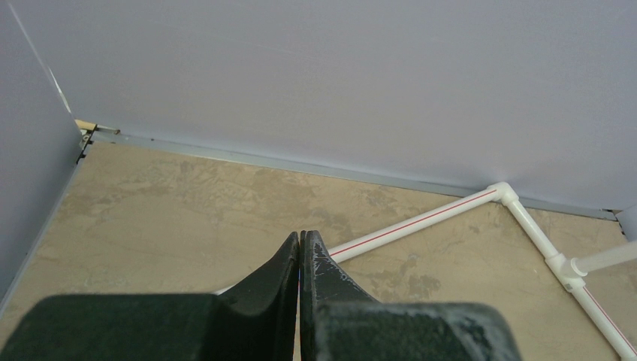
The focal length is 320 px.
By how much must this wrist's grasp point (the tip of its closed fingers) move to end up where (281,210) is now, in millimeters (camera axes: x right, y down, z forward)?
(-63, 21, 396)

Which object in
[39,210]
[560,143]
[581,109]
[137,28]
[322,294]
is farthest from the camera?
[560,143]

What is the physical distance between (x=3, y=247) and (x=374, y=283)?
0.506m

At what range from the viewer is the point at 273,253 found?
0.501 meters

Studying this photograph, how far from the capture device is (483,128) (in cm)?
54.0

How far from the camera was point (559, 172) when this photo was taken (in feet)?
2.125

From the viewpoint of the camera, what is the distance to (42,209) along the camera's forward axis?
453 millimetres

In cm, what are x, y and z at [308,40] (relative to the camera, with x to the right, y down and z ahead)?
(-1.9, -18.1, 40.6)

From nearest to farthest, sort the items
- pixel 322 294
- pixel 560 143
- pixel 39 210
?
pixel 322 294 → pixel 39 210 → pixel 560 143

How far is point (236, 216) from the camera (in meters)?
0.518

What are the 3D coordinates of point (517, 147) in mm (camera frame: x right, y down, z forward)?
(352, -65, 581)

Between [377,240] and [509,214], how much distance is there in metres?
0.333

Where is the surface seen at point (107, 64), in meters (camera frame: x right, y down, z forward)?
(-0.299, -0.165, 0.443)

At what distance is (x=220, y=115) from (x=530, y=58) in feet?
1.496

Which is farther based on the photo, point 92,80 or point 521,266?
point 521,266

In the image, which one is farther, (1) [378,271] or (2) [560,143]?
(2) [560,143]

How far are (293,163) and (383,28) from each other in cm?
29.0

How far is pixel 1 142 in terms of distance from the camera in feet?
1.272

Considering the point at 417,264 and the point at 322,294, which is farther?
the point at 417,264

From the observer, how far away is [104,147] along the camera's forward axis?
52.5 cm

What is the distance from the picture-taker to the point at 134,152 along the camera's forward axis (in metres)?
0.534

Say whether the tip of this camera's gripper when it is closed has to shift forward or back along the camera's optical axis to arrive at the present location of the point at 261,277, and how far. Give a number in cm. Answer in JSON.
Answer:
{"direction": "back", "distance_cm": 5.9}

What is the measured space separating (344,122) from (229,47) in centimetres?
20.7

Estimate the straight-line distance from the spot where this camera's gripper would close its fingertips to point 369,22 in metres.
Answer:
0.328

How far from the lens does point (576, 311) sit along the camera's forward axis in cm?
58.5

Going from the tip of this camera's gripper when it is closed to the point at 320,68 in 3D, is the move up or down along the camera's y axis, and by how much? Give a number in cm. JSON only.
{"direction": "up", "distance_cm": 18.2}

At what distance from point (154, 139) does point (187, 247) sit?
217 mm
